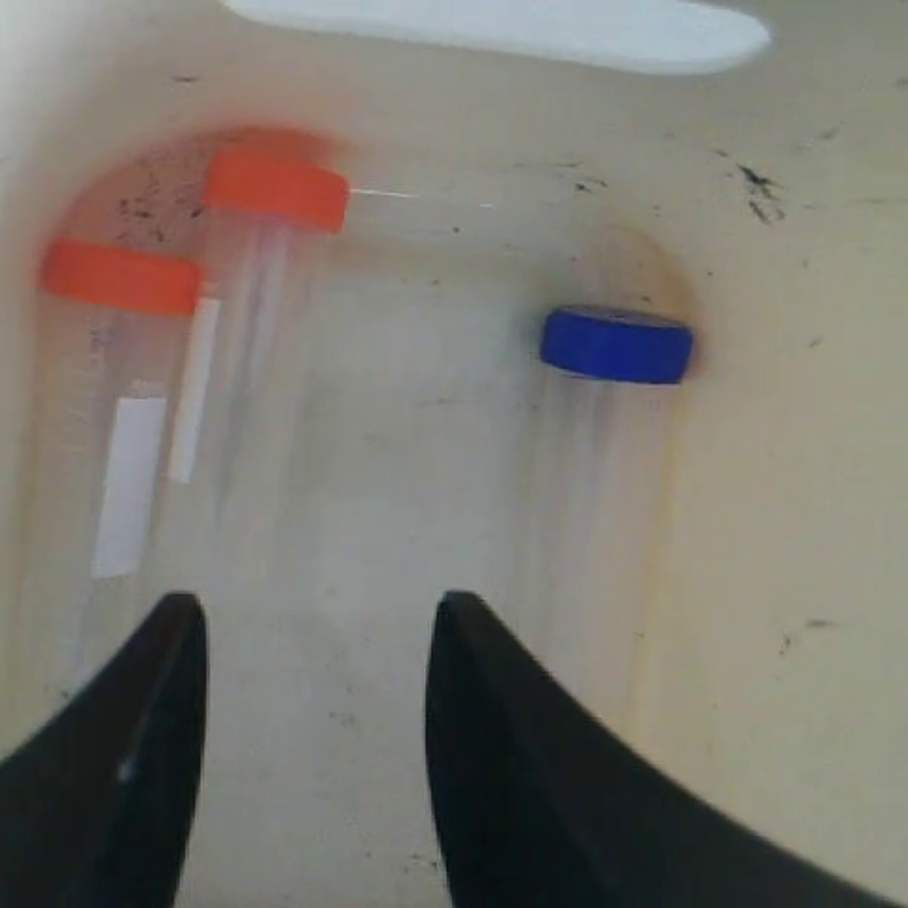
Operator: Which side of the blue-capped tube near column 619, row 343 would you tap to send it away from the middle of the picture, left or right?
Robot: left
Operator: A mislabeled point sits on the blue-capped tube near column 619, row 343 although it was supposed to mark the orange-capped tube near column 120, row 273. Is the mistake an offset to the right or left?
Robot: right
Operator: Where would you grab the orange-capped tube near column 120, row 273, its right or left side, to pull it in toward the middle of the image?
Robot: right
